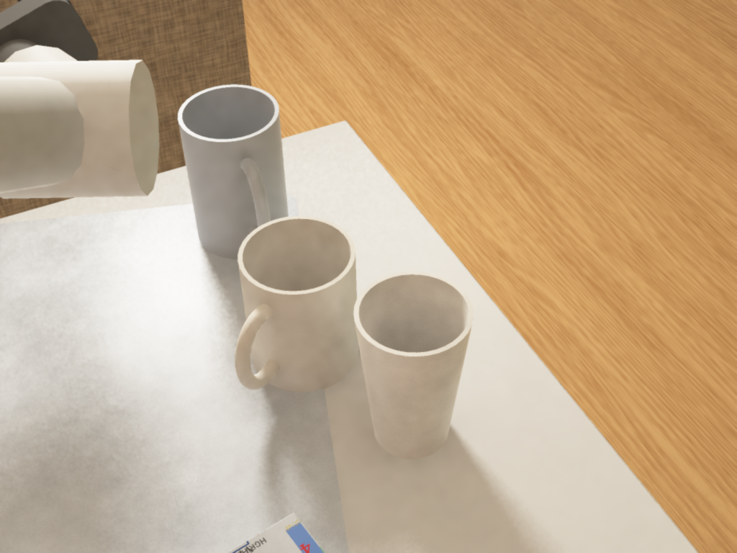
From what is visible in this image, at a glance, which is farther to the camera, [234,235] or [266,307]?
[234,235]

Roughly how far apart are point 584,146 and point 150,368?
1370mm

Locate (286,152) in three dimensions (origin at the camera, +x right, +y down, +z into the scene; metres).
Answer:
(-0.074, -0.112, 0.910)

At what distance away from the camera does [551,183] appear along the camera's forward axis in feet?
6.052

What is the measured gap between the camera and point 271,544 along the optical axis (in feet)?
1.880

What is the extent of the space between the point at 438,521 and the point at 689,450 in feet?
2.891

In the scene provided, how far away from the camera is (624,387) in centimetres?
149.0

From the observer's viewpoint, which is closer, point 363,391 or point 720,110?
point 363,391

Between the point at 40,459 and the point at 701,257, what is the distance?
1.297 metres

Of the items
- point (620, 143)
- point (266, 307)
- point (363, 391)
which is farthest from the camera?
point (620, 143)

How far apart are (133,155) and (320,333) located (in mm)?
178

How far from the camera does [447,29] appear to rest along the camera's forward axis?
88.79 inches

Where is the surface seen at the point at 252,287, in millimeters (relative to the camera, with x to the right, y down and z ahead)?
(-74, 7, 649)

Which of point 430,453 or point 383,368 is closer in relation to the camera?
point 383,368

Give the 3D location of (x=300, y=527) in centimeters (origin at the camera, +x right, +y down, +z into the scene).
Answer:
(-3.9, 14.5, 58.1)

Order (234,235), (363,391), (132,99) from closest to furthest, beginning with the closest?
(132,99) < (363,391) < (234,235)

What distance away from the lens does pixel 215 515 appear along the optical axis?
631 mm

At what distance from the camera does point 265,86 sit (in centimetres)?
209.7

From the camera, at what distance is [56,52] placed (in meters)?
0.627

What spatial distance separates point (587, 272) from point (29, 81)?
4.137 feet

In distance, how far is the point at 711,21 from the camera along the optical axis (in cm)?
226.5

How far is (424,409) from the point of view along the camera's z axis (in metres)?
0.618

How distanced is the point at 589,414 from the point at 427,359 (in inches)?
36.64
